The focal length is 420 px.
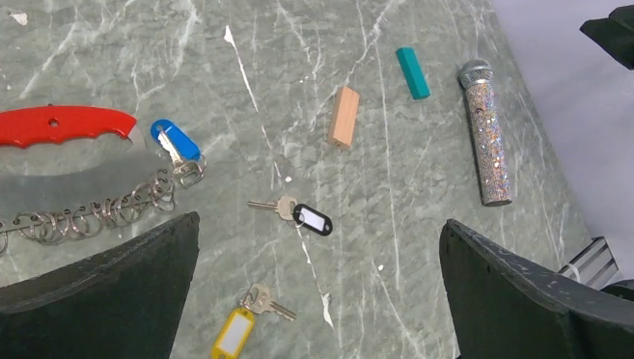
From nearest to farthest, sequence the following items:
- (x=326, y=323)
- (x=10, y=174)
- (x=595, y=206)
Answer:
(x=10, y=174) < (x=326, y=323) < (x=595, y=206)

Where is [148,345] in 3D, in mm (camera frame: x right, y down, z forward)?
(-45, 44, 112)

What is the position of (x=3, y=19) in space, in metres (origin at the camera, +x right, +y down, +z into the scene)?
(-0.243, -0.124, 0.329)

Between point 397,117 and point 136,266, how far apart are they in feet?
1.581

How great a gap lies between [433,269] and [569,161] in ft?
1.560

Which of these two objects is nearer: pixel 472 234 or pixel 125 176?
pixel 472 234

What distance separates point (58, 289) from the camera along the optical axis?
0.084 meters

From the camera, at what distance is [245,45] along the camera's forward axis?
0.448 meters

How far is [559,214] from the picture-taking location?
2.342 ft

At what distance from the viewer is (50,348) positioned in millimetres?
75

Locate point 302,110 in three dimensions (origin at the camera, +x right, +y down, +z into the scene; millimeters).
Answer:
(-16, -77, 465)

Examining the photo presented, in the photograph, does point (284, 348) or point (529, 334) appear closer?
point (529, 334)

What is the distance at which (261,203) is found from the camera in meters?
0.403

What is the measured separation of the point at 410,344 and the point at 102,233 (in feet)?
1.071

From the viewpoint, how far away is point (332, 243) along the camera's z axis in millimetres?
435

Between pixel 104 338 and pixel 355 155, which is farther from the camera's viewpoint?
pixel 355 155

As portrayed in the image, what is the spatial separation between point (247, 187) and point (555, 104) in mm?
674

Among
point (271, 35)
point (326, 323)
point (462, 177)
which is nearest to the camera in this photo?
point (326, 323)

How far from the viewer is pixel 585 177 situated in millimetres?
772

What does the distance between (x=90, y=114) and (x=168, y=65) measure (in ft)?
0.292

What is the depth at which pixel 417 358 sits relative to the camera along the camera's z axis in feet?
1.483

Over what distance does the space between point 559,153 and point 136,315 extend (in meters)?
0.874

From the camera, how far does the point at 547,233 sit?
0.673m
